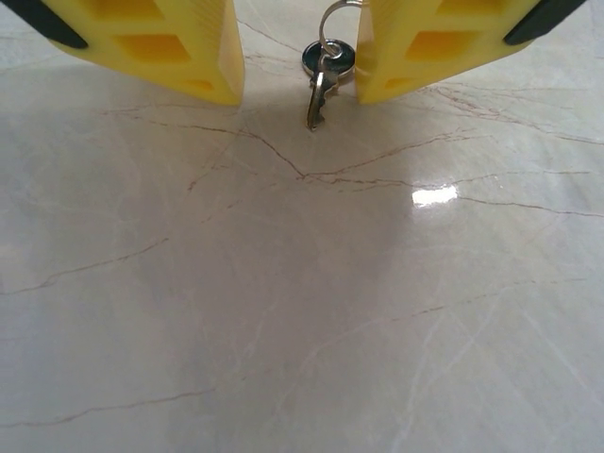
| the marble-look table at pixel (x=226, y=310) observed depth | 2.7 in |
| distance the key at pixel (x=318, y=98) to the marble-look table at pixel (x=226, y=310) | 2.2 in |
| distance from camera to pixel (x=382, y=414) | 2.5 in |
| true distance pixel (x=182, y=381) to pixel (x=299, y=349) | 0.8 in |
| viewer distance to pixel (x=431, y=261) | 3.0 in |
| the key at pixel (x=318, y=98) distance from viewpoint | 3.6 in |
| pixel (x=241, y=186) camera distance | 3.2 in |
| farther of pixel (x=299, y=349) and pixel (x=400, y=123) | Pixel (x=400, y=123) |
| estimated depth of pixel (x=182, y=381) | 2.5 in |
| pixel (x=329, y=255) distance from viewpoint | 2.9 in |
